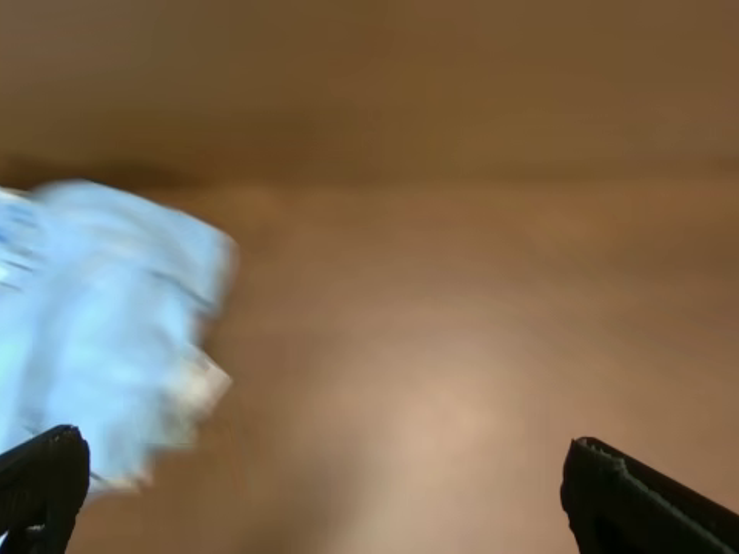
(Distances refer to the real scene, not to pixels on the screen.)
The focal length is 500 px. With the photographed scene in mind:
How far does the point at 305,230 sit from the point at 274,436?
20.9cm

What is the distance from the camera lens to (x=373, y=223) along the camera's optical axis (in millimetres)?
531

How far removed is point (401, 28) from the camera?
33.4 cm

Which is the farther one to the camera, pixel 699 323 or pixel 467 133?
pixel 699 323

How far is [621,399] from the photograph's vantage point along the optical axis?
484mm

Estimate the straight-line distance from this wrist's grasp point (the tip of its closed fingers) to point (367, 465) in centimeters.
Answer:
37.6

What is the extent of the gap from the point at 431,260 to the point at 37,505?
0.463 metres

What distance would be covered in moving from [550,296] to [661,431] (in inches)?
6.10

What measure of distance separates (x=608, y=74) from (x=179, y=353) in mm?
390

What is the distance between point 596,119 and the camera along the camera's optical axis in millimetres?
462

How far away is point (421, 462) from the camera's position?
1.476ft

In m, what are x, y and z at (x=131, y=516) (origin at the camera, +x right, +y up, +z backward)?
(-0.206, -0.208, -0.414)

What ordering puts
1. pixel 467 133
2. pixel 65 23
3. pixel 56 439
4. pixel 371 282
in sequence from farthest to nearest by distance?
pixel 371 282 > pixel 467 133 > pixel 65 23 > pixel 56 439

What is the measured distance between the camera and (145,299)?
13.00 inches

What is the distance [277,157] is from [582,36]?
10.68 inches

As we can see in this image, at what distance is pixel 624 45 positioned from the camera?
37.3cm

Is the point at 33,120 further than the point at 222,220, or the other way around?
the point at 222,220

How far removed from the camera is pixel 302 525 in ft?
1.391

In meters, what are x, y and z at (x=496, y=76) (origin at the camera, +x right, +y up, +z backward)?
(0.096, 0.154, -0.391)

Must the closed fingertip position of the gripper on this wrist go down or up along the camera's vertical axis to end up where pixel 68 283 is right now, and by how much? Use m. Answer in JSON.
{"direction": "up", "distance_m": 0.030}

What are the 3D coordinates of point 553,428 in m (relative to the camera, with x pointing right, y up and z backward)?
(0.167, -0.139, -0.470)

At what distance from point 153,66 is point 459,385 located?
37.1 centimetres

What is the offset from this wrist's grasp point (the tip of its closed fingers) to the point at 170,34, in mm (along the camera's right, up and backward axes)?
(-122, 193, -222)

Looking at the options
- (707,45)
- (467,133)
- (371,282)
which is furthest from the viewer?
(371,282)

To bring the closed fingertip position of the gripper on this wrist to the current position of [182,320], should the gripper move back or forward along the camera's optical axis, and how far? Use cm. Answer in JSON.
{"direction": "forward", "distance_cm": 26.4}

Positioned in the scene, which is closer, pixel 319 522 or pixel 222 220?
pixel 319 522

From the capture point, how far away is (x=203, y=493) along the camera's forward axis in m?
0.426
